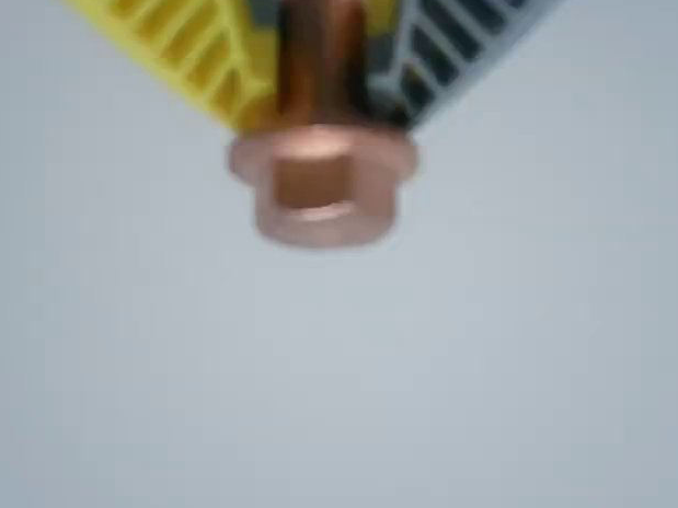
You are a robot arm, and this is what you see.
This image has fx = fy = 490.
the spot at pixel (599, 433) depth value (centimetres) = 39.3
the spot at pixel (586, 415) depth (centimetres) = 39.3
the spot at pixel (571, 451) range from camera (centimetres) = 39.3
